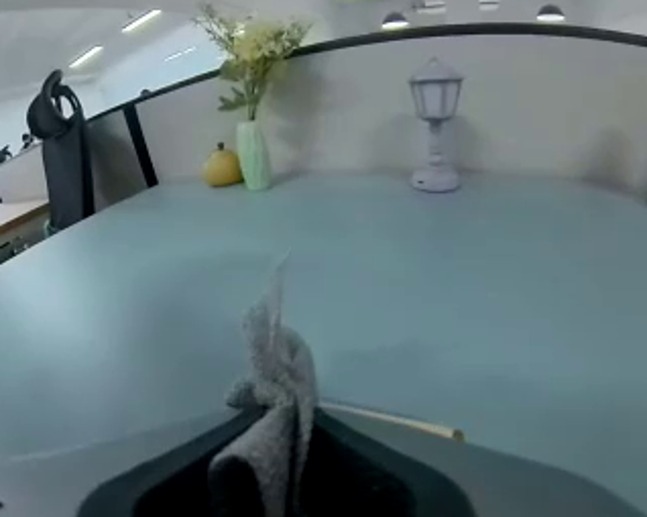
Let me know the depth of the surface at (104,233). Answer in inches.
18.2

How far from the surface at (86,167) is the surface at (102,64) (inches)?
243.6

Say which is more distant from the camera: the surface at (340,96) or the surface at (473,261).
surface at (340,96)

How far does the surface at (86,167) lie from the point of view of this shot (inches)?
24.4

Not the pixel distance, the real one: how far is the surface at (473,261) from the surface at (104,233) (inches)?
21.9

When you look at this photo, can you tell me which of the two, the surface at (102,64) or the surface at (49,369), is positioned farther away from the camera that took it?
surface at (102,64)

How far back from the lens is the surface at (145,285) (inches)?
11.5

